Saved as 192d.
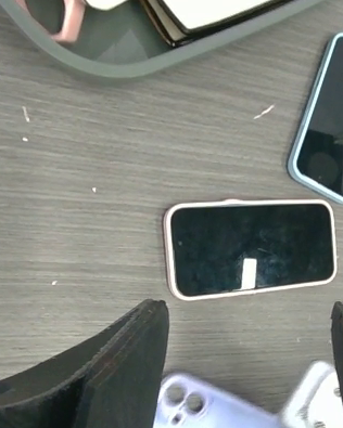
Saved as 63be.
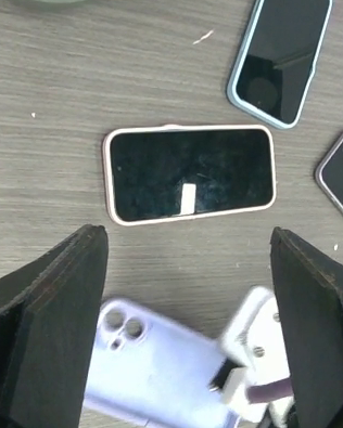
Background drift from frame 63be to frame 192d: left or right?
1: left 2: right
2
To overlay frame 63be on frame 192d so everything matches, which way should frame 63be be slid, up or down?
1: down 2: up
1
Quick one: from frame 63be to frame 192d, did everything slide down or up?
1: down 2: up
1
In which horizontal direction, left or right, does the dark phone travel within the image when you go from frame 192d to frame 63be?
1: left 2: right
1
